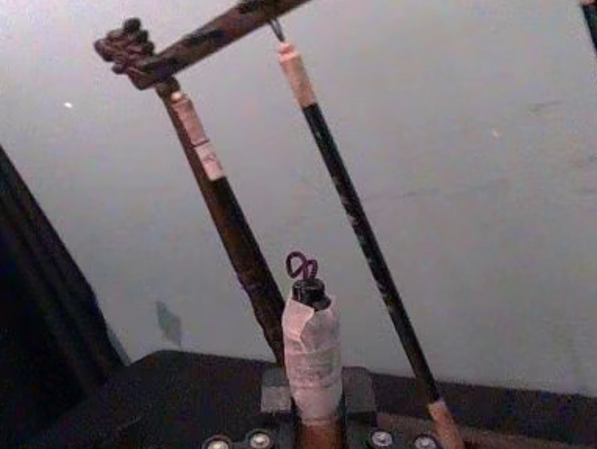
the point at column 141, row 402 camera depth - 78.0 centimetres.
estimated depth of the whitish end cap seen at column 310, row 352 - 13.8 centimetres.
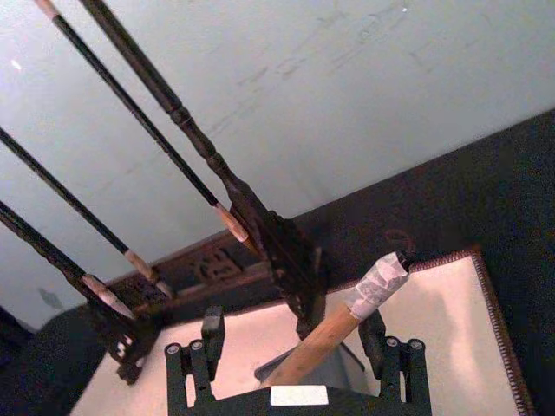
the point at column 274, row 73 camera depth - 36.8 centimetres.
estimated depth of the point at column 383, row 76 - 34.7 centimetres.
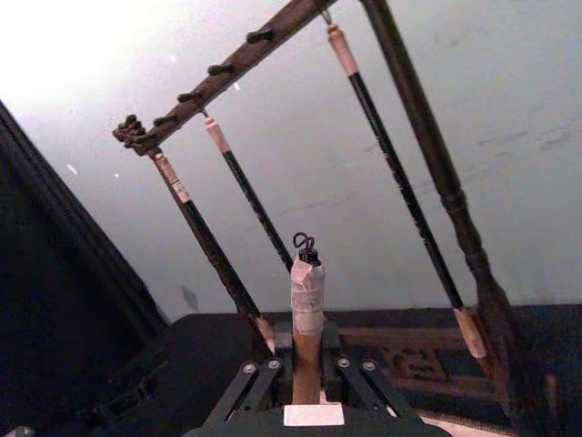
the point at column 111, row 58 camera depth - 57.0 centimetres.
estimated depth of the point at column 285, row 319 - 62.1 centimetres.
